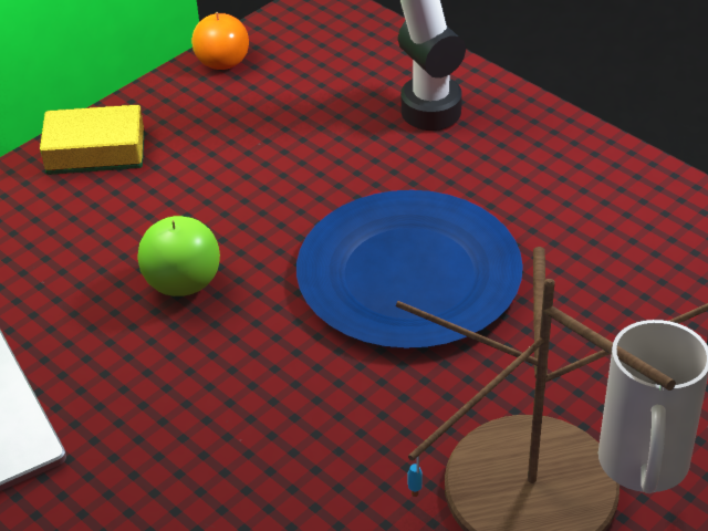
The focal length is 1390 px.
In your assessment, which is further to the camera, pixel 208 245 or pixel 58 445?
pixel 208 245

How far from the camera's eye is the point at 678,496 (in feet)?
4.08

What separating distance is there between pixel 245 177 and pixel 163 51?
0.66m

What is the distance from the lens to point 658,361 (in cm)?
106.5

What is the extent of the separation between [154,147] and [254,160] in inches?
4.81

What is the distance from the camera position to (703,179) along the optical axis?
154.9cm

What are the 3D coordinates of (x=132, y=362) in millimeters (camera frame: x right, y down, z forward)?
(-219, 96, 1381)

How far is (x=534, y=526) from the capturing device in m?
1.21

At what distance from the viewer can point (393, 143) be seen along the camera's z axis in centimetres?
161.3

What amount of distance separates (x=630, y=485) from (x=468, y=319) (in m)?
0.36

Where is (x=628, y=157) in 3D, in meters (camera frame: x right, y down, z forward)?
(0.312, -0.123, 1.580)

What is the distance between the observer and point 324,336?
139.7cm

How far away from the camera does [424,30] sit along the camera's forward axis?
60.53 inches

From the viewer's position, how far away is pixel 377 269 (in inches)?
57.40

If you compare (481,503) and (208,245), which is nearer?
(481,503)

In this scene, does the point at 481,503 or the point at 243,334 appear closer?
the point at 481,503

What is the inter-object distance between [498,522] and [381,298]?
304 mm
